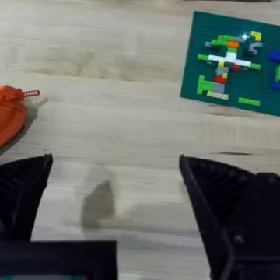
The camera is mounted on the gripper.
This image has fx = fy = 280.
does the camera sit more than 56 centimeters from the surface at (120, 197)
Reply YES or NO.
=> NO
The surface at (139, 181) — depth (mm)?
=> 416 millimeters
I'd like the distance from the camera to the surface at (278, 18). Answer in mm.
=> 506 millimeters
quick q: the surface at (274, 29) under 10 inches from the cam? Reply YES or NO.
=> NO
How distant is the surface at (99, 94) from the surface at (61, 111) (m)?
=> 0.064 meters
